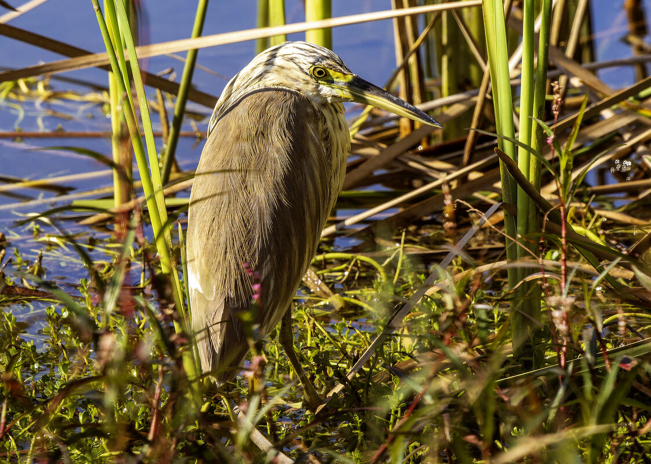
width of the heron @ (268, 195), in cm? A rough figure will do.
9 cm
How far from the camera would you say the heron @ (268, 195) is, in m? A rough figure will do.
0.65 m
